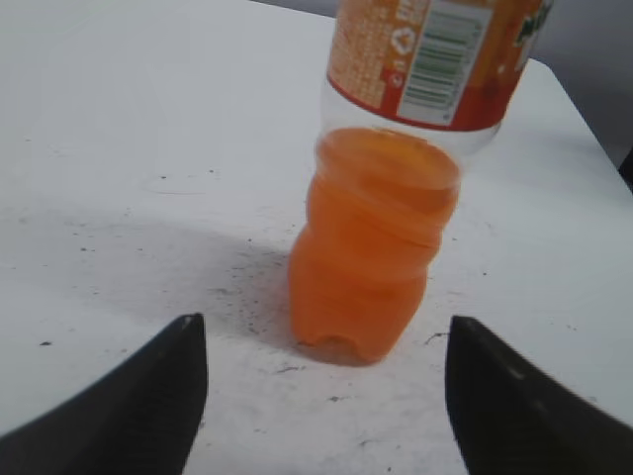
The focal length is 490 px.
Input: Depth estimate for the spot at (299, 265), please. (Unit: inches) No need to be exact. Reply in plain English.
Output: From where the picture was taken, the spot at (299, 265) is about 8 in away.
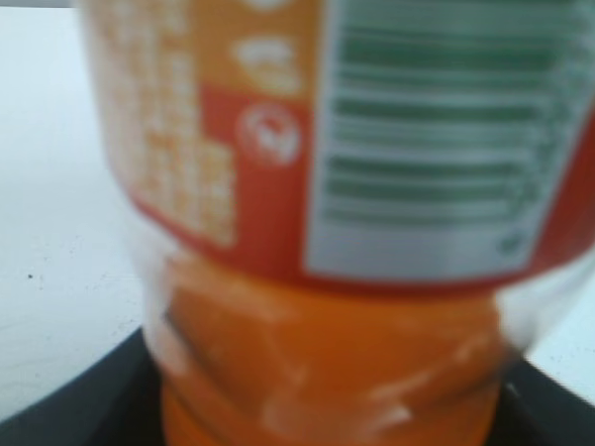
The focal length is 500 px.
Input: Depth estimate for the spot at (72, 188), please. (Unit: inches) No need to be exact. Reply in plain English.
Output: From where the picture was taken, the spot at (72, 188) is about 8 in away.
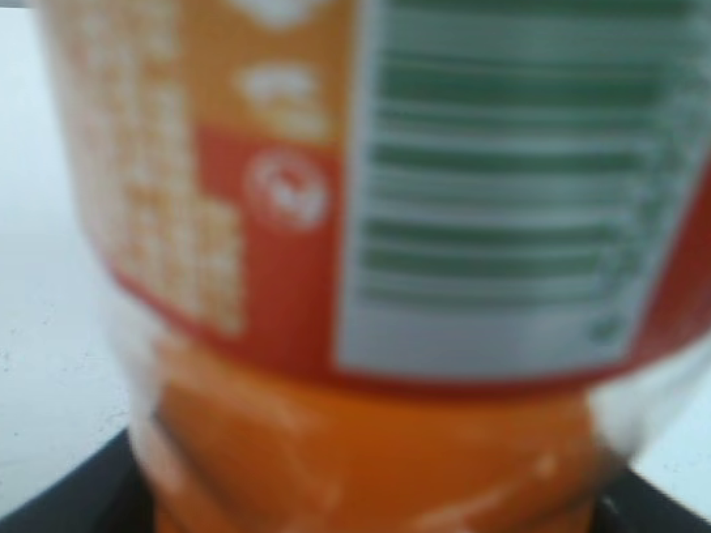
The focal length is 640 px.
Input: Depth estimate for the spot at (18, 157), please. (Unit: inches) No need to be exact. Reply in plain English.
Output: From where the picture was taken, the spot at (18, 157) is about 10 in away.
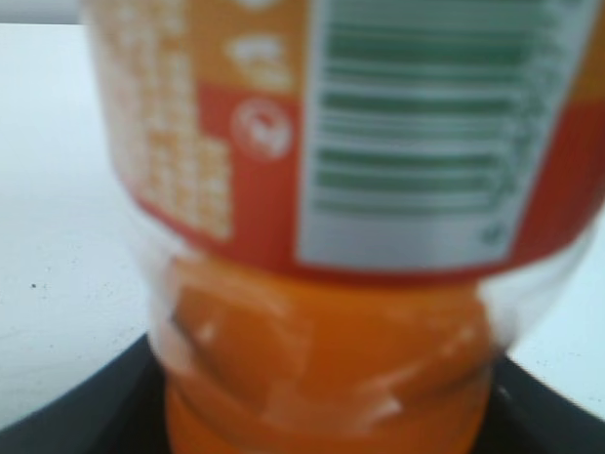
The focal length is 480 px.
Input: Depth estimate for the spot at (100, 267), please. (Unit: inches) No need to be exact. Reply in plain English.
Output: From where the picture was taken, the spot at (100, 267) is about 7 in away.
